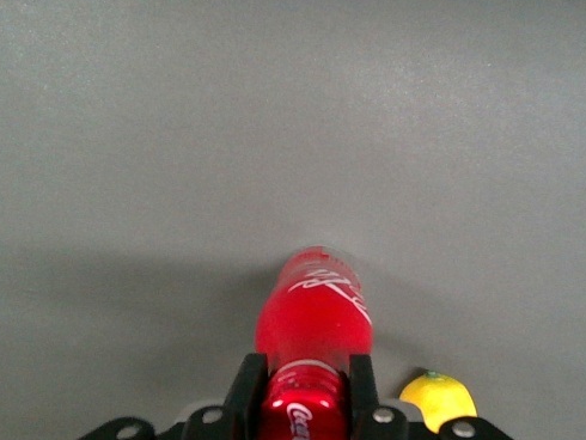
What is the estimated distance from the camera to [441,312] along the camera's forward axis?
11.84 inches

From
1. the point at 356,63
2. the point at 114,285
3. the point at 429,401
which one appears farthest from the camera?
the point at 114,285

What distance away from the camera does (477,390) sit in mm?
304

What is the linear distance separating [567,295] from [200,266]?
0.246 m

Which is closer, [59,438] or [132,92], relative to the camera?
[132,92]

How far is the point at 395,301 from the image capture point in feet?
0.990

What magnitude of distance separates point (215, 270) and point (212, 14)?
6.38 inches

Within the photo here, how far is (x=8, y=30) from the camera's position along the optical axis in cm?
30.0

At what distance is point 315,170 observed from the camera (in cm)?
29.7

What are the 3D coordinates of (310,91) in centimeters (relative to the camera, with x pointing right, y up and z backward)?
(1.1, 8.2, -29.2)

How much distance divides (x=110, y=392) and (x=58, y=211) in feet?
0.413

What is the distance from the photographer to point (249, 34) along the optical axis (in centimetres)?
29.1

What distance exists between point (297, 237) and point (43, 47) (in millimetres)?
198

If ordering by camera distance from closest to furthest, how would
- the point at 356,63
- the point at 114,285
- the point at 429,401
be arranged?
1. the point at 429,401
2. the point at 356,63
3. the point at 114,285

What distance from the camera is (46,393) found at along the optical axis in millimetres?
322

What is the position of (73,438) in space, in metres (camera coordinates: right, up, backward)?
(-0.149, -0.149, -0.323)

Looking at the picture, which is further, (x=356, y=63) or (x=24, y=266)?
(x=24, y=266)

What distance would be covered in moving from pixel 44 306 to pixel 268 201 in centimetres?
16.4

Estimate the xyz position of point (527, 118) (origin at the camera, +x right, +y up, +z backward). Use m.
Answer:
(0.152, 0.066, -0.286)

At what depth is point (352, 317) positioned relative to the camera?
0.176 meters

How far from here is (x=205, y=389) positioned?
0.315m

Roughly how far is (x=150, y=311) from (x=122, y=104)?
135 mm

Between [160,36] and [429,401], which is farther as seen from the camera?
[160,36]
